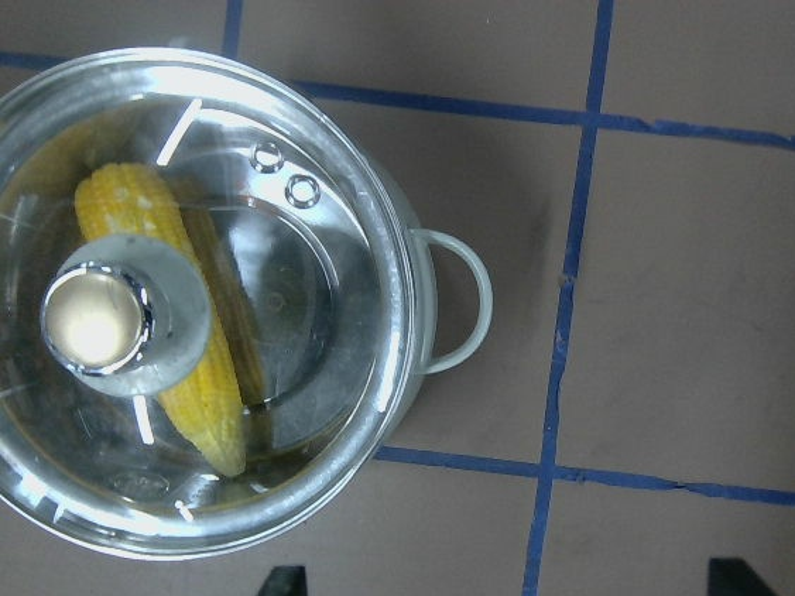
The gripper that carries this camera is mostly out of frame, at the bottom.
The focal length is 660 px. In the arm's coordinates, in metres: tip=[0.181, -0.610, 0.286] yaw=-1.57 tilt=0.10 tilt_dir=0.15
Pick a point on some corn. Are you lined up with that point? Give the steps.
Corn: at (123, 198)
Where the gripper would land: (480, 418)
Offset right in the picture: about -0.187 m
Offset up in the picture: about 0.134 m
Picture right, in the arm's axes = (cos(yaw), sin(yaw)) = (cos(-1.57), sin(-1.57)) = (0.001, -1.000)
Picture up, in the arm's axes = (-sin(yaw), cos(yaw)) = (1.000, 0.001)
Move = offset right * picture right + offset up * picture up = -0.187 * (0.001, -1.000) + 0.134 * (1.000, 0.001) = (0.134, 0.187) m
Target = tip + move = (0.181, -0.610) + (0.134, 0.187) = (0.315, -0.423) m
Length of the move = sqrt(0.134^2 + 0.187^2) = 0.230 m
Lined up (within 0.02 m)? 0.230 >= 0.02, so no
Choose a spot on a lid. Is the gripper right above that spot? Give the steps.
Lid: at (218, 396)
Where the gripper would land: (480, 418)
Offset right in the picture: about -0.142 m
Offset up in the picture: about 0.028 m
Picture right, in the arm's axes = (cos(yaw), sin(yaw)) = (cos(-1.57), sin(-1.57)) = (0.001, -1.000)
Picture up, in the arm's axes = (-sin(yaw), cos(yaw)) = (1.000, 0.001)
Move = offset right * picture right + offset up * picture up = -0.142 * (0.001, -1.000) + 0.028 * (1.000, 0.001) = (0.028, 0.142) m
Target = tip + move = (0.181, -0.610) + (0.028, 0.142) = (0.209, -0.468) m
Length of the move = sqrt(0.028^2 + 0.142^2) = 0.145 m
Lined up (within 0.02 m)? 0.145 >= 0.02, so no
